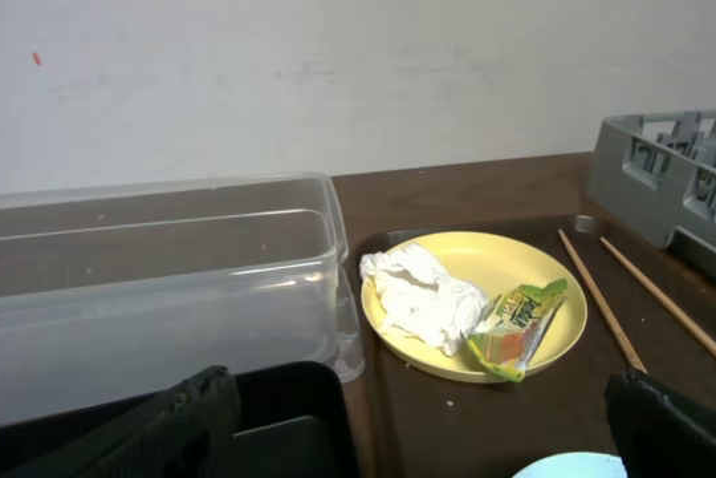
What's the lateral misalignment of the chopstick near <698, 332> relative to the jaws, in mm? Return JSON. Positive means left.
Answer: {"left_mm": -224}
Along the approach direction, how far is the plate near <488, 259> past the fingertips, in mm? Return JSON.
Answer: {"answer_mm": 300}
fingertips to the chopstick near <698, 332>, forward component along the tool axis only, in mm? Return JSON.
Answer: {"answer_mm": 208}
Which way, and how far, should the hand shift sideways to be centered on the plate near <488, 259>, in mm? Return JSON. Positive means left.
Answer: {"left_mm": -65}
